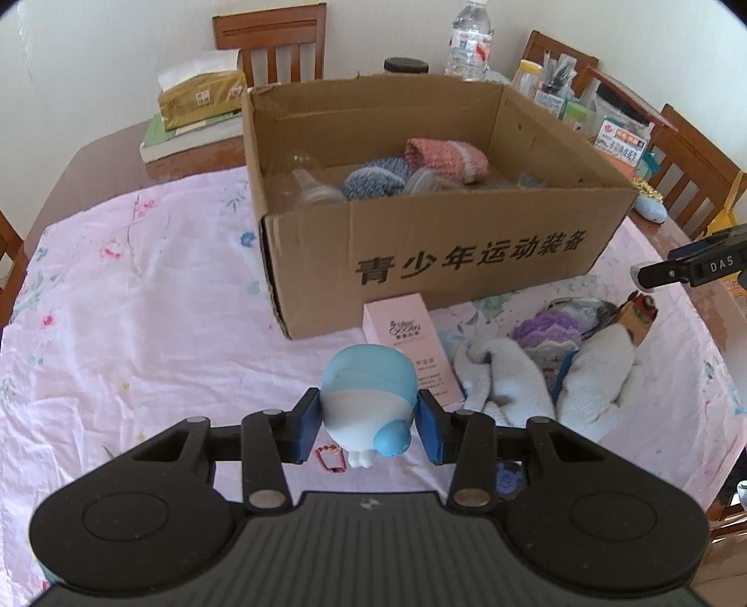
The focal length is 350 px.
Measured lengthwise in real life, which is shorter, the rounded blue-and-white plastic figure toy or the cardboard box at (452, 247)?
rounded blue-and-white plastic figure toy
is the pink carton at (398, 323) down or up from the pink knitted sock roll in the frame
down
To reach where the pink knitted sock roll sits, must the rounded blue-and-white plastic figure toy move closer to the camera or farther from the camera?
farther
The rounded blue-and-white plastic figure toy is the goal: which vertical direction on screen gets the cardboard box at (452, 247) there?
down
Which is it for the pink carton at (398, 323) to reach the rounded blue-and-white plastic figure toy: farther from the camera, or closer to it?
closer
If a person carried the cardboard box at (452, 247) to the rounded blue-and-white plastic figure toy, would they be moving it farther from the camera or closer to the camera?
closer
